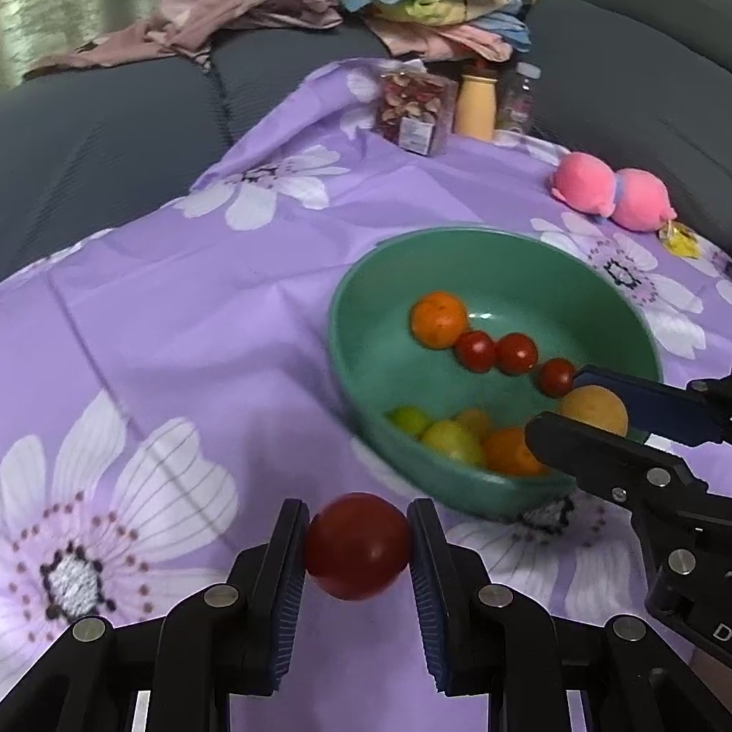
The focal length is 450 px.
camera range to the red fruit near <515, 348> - 30.1 cm
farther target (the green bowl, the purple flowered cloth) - the green bowl
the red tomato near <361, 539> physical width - 2.7 cm
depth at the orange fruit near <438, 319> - 31.0 cm
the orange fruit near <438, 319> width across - 3.9 cm
